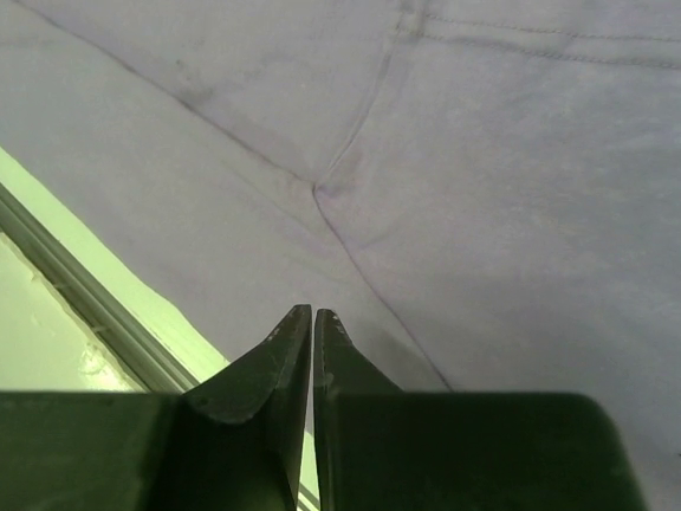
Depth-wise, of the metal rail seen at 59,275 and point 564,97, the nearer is point 564,97.
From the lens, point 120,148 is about 269 millimeters away.
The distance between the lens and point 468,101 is 164 millimeters.
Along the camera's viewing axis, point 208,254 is 238 millimeters out.
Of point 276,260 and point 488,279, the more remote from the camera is point 276,260.
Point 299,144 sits 203 millimeters from the camera.
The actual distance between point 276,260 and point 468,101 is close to 107 millimeters.
